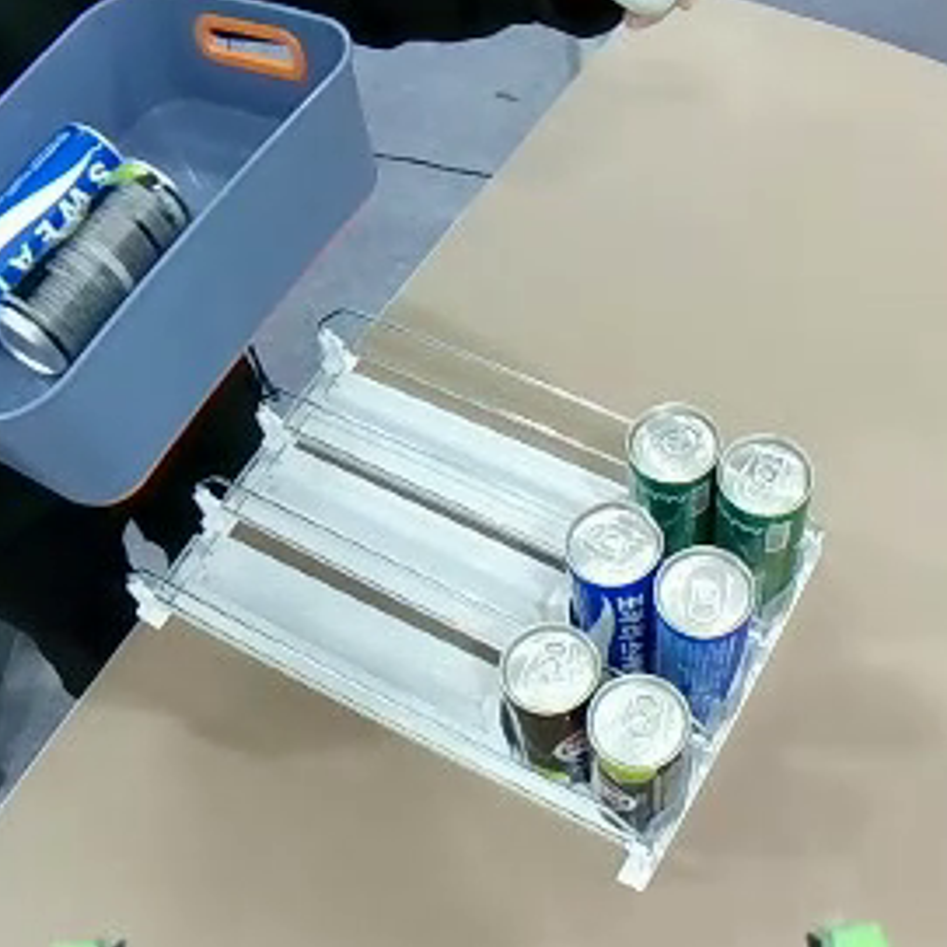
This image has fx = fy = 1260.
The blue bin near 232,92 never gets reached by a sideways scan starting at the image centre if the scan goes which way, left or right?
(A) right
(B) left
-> A
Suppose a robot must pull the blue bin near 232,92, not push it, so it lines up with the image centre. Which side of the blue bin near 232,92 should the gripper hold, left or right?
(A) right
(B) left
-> A
